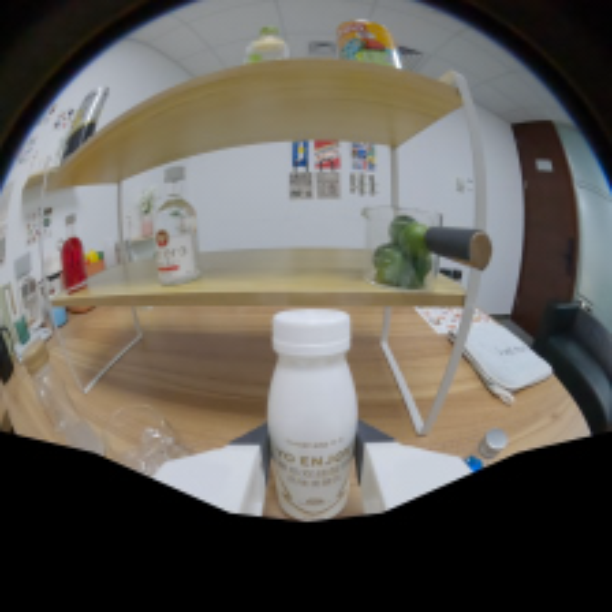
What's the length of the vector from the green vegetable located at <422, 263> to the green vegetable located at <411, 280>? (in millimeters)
Estimated: 14mm.
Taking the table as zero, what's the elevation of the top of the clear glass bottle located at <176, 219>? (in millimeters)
It reaches 250mm.
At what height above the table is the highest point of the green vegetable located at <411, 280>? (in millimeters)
Its top is 181mm up.
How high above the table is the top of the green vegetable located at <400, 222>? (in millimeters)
It reaches 209mm.
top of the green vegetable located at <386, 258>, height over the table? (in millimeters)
Its top is 189mm up.
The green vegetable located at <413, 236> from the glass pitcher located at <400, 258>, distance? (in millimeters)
About 18mm apart.
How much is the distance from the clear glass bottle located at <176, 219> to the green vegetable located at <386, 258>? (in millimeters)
roughly 155mm
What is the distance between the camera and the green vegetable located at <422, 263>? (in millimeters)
The green vegetable located at <422, 263> sits about 143mm away.
